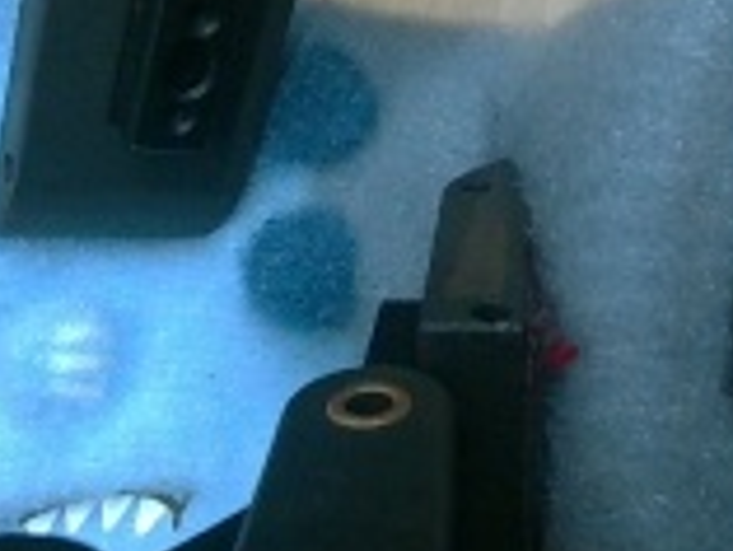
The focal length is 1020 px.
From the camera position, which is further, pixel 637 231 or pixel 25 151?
pixel 25 151

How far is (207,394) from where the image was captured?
12.1 centimetres

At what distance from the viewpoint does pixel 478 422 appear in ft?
0.23

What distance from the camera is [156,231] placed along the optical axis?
11.8 centimetres

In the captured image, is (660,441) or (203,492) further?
(203,492)

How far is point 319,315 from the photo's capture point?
0.348ft

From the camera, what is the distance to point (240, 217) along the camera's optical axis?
11.8cm

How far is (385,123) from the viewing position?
0.329 ft

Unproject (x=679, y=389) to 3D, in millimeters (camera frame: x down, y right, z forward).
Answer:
(8, 23, 73)

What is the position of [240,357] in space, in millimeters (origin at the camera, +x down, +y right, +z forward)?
(9, -14, 119)

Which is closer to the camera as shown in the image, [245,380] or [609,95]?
[609,95]

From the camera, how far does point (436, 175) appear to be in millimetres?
98

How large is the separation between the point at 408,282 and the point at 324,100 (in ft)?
0.07

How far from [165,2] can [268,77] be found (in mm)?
16

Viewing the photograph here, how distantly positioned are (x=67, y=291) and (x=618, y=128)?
6.6cm

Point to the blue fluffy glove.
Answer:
[235, 263]

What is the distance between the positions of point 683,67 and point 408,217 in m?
0.03

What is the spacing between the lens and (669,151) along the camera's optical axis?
8.2 centimetres
